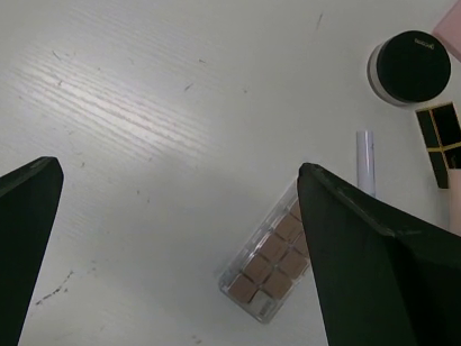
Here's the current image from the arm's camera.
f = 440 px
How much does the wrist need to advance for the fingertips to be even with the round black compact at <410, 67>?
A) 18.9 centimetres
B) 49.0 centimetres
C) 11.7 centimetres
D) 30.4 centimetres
A) 18.9 centimetres
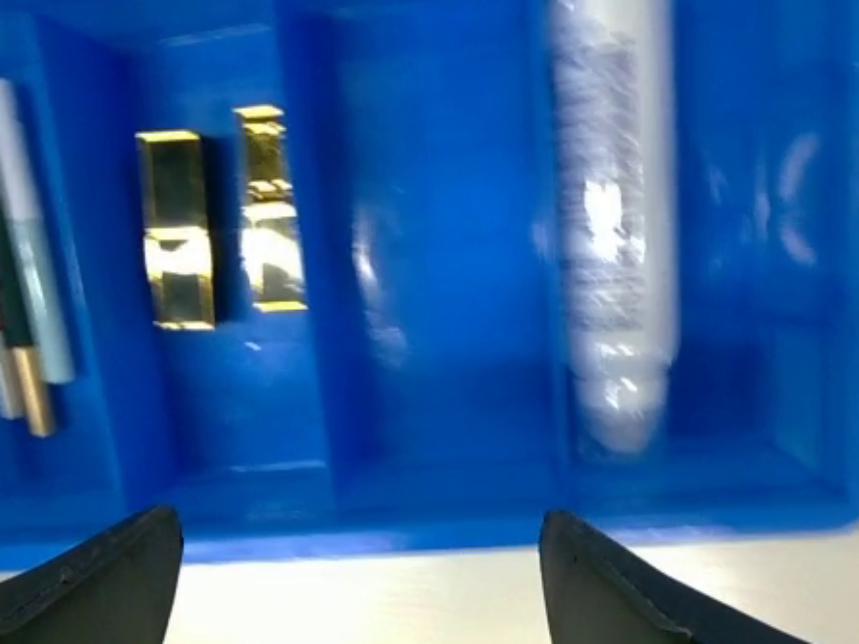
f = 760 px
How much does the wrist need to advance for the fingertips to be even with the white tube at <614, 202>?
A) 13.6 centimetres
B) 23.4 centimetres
A) 13.6 centimetres
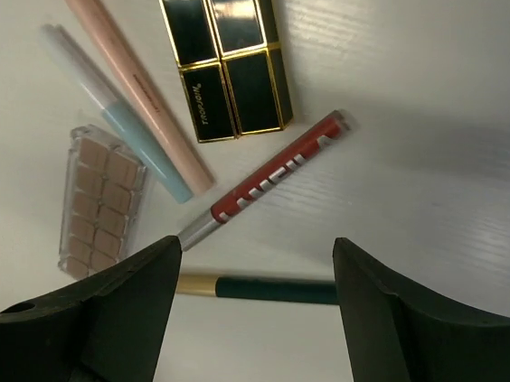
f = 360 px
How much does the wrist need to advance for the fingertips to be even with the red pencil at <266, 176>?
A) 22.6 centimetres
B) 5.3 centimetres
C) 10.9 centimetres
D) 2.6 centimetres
B) 5.3 centimetres
